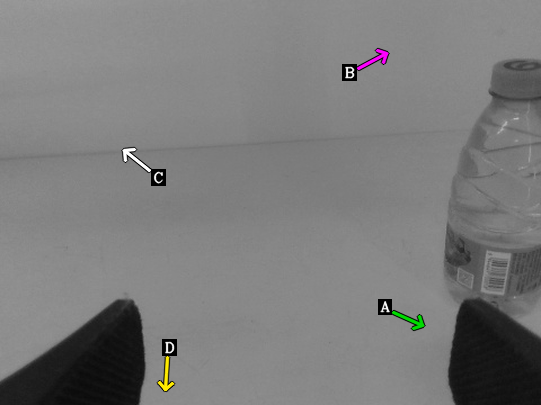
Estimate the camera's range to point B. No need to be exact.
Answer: About 0.58 meters
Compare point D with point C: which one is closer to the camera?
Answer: Point D
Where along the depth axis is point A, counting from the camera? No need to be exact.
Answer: About 0.34 meters
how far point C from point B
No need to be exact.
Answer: About 0.35 meters
